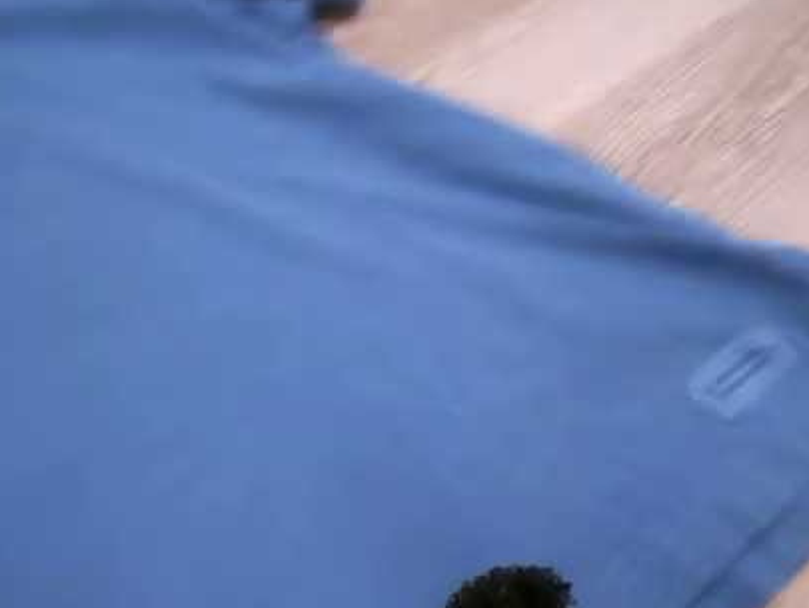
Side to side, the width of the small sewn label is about 0.02 m.
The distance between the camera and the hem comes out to 0.20 m.
